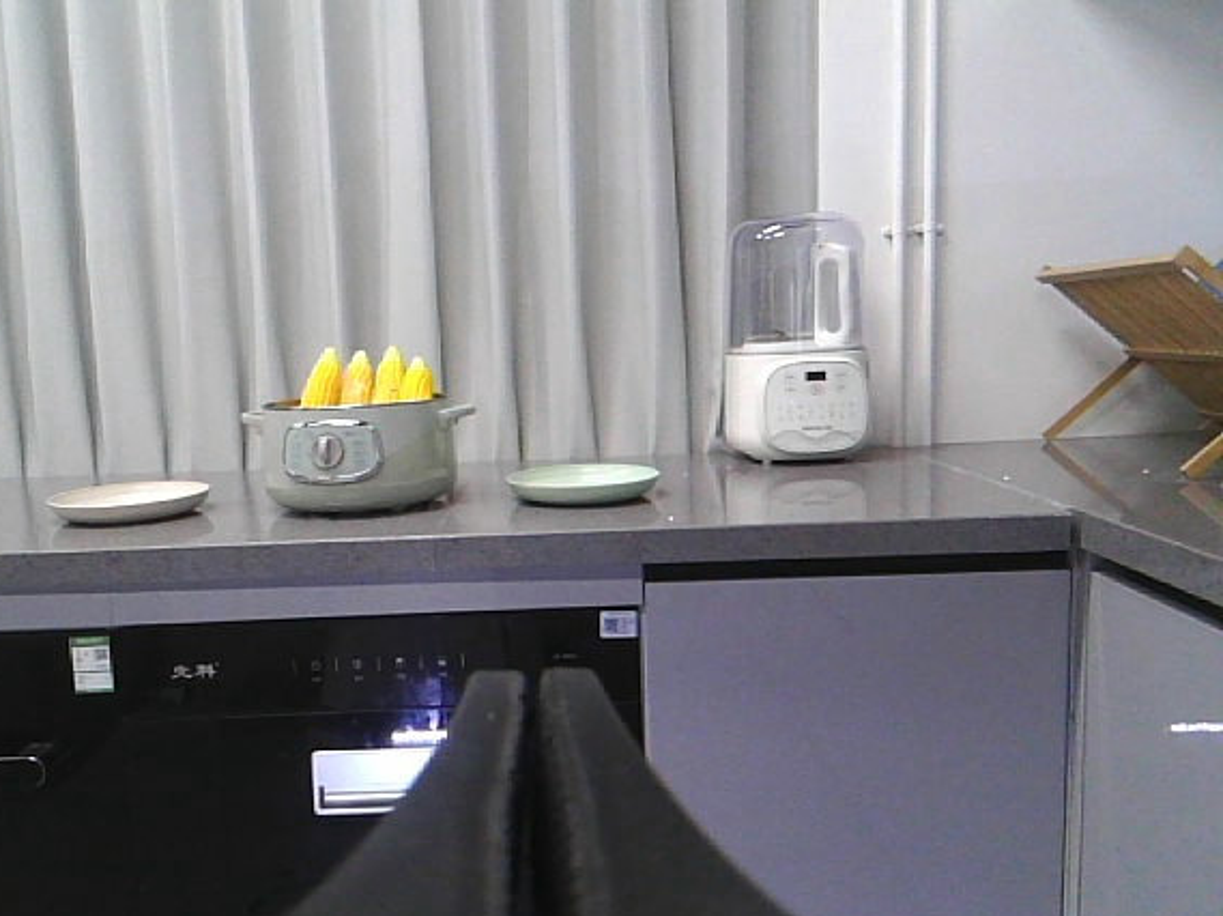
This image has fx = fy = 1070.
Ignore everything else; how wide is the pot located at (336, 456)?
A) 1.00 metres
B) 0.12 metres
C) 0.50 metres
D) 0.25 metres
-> B
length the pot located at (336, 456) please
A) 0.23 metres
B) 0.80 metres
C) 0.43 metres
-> A
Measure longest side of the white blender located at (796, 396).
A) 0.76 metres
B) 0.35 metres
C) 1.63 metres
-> B
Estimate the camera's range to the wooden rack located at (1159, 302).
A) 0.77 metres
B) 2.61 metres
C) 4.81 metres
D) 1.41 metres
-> D
